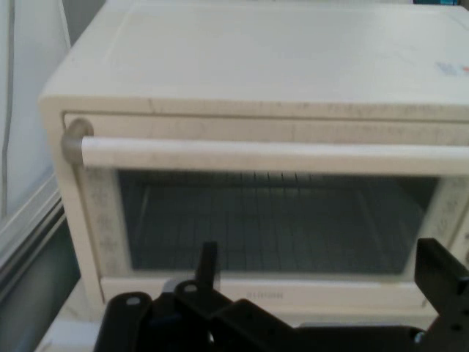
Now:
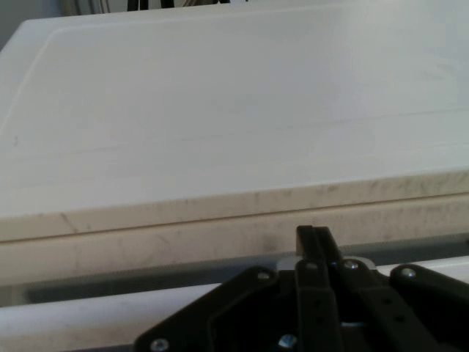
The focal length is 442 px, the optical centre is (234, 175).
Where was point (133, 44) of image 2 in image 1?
[189, 19]
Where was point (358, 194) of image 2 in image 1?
[321, 111]
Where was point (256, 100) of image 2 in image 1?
[269, 59]
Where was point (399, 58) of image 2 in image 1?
[369, 46]
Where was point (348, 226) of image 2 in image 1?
[313, 133]
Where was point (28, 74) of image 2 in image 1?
[120, 29]
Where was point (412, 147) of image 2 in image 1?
[359, 91]
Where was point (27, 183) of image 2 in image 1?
[128, 83]
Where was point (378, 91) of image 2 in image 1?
[348, 62]
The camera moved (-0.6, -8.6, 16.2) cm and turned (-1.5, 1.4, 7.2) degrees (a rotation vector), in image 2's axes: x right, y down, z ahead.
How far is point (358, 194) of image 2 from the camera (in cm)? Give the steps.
In image 1: (321, 111)
Lens distortion: small
Corrected for the turn = (321, 111) rotated by (1.5, -1.4, -7.2) degrees = (301, 90)
Shift in y = 90 - 194 = -104 px
Pixels from centre = 90 - 175 = -85 px
Depth = (focal length · move down - pixels from centre · move ahead) / shift = (442 · (-8.6) - (-85) · 16.2) / (-104) = (-3801.2 - (-1377)) / (-104) = -2424.2 / (-104) = 23.3 cm
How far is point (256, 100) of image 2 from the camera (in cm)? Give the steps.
In image 1: (269, 59)
Lens distortion: small
Corrected for the turn = (269, 59) rotated by (1.5, -1.4, -7.2) degrees = (243, 44)
Shift in y = 44 - 100 = -56 px
Pixels from centre = 44 - 175 = -131 px
Depth = (focal length · move down - pixels from centre · move ahead) / shift = (442 · (-8.6) - (-131) · 16.2) / (-56) = (-3801.2 - (-2122.2)) / (-56) = -1679 / (-56) = 30.0 cm
